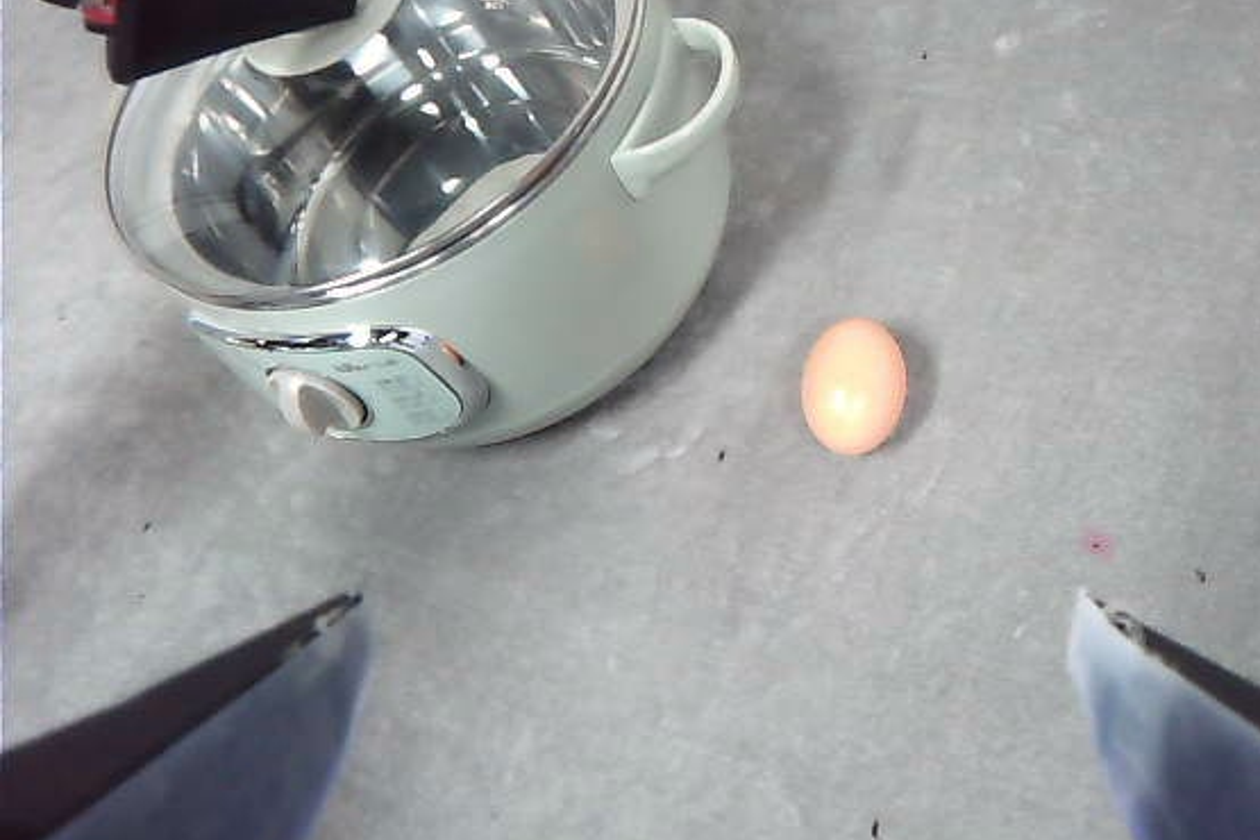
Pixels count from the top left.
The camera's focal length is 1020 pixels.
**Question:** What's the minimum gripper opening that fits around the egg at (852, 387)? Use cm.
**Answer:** The egg at (852, 387): about 4.3 centimetres.

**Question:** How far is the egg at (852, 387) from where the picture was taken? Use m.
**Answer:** Somewhere near 0.401 metres.

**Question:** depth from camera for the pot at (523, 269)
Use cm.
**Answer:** It's roughly 37.5 centimetres from the lens.

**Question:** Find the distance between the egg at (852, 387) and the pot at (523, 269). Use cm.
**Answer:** ~13.3 centimetres

